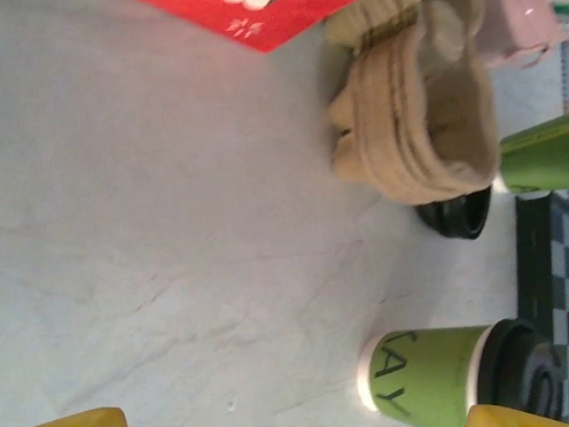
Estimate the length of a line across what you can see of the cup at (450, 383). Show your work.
Real size ≈ 13.5 cm
Edges: (359, 394), (561, 371)
Apparent size = √((561 − 359)² + (394 − 371)²) = 203 px
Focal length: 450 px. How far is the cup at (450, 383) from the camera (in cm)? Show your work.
Depth = focal length × real size ÷ apparent size = 450 × 13.5 ÷ 203 = 29.9 cm
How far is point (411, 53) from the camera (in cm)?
26.6
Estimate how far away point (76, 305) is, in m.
0.215
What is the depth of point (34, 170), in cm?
20.7
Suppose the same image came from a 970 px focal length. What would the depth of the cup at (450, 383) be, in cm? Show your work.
Depth = focal length × real size ÷ apparent size = 970 × 13.5 ÷ 203 = 64.5 cm
